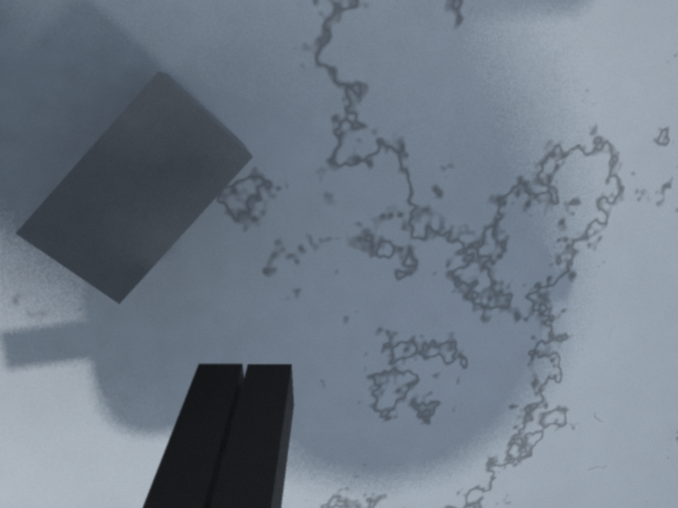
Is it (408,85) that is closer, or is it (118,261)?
(118,261)

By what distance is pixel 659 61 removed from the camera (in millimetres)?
156

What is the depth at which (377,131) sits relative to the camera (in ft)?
0.466

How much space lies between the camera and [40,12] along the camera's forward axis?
116mm

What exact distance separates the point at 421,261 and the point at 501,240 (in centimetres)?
2.6

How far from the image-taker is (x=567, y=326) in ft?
0.583

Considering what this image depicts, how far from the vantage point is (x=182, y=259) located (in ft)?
0.458

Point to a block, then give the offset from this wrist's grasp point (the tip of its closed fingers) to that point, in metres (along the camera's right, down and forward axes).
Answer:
[137,189], offset (-0.021, -0.040, -0.007)

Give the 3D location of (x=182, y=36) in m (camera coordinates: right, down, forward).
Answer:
(-0.037, -0.051, 0.124)

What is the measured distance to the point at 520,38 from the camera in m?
0.144

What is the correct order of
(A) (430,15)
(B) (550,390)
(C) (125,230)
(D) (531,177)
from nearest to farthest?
(C) (125,230) → (A) (430,15) → (D) (531,177) → (B) (550,390)

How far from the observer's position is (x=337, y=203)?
14.5cm

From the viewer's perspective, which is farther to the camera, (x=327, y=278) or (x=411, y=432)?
(x=411, y=432)

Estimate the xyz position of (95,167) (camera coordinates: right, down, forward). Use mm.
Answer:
(-48, -17, 103)

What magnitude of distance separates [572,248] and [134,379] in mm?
138

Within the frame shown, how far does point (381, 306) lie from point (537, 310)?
5.4cm

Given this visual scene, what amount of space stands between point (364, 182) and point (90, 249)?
7.2 centimetres

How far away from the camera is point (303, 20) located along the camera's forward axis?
0.424 feet
